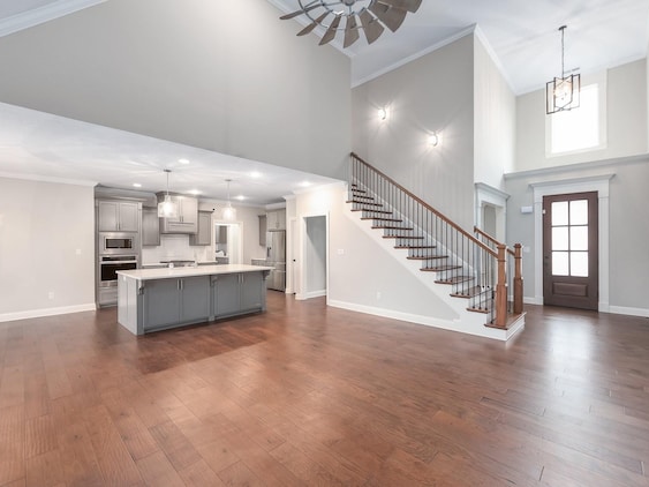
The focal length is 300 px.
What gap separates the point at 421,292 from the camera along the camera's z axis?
16.8 ft

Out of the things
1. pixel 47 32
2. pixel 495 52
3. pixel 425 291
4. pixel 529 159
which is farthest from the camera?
pixel 529 159

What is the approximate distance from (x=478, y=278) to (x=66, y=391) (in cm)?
592

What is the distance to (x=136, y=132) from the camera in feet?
11.5

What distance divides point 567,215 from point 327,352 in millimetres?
5988

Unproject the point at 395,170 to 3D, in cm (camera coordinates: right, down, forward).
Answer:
(157, -161, 658)

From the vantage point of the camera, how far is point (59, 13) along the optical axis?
117 inches

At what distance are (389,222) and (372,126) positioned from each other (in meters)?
2.43

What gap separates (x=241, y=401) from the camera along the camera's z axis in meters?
2.62

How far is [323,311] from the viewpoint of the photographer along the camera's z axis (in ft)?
20.0

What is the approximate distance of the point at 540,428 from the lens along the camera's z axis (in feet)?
7.34

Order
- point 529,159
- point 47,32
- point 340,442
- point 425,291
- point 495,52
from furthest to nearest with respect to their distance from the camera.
point 529,159 > point 495,52 > point 425,291 > point 47,32 > point 340,442

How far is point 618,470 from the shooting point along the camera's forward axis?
1819 mm

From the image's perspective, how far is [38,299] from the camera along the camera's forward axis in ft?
18.4

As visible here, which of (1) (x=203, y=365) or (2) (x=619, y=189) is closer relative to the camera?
(1) (x=203, y=365)

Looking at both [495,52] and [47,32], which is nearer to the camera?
[47,32]

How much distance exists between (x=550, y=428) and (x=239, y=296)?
4750 mm

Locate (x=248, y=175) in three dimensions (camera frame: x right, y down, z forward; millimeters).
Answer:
(-1443, -1276, 5627)

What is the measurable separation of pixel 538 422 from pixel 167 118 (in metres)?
4.91

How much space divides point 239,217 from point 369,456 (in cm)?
812

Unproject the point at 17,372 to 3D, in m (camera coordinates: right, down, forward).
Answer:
(-3.32, 1.39, 3.21)

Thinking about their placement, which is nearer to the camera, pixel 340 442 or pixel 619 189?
pixel 340 442

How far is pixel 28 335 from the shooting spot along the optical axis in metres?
4.47
